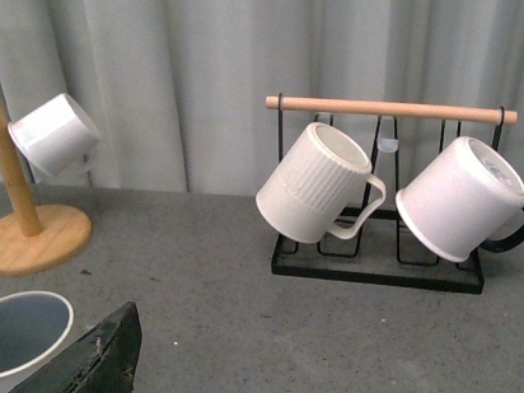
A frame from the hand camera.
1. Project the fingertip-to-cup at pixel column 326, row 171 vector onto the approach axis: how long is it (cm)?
34.0 cm
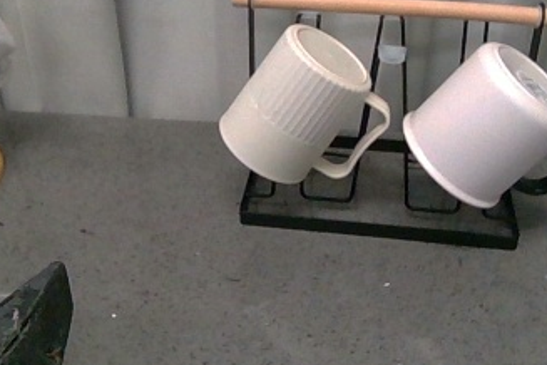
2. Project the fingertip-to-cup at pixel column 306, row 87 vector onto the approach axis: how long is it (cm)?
34.2 cm
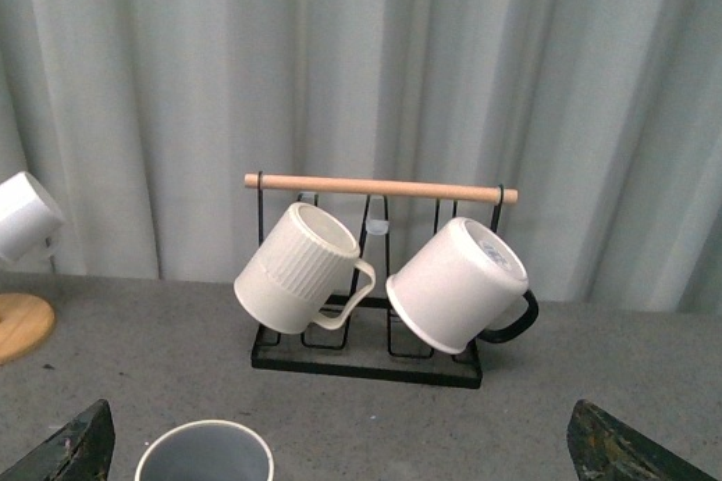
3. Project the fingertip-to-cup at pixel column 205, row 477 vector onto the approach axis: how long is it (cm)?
19.0 cm
